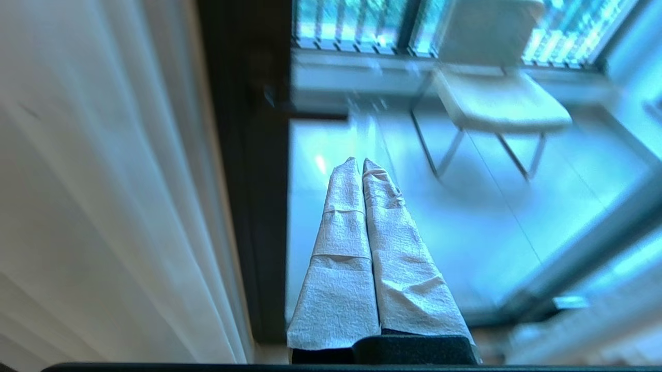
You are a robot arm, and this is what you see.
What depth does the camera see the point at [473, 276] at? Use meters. 1.466
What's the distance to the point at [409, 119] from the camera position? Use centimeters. 205.1
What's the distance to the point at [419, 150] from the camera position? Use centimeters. 190.8
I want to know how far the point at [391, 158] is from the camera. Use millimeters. 1856
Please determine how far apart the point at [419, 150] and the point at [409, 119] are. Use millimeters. 254
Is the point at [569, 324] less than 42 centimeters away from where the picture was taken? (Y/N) N
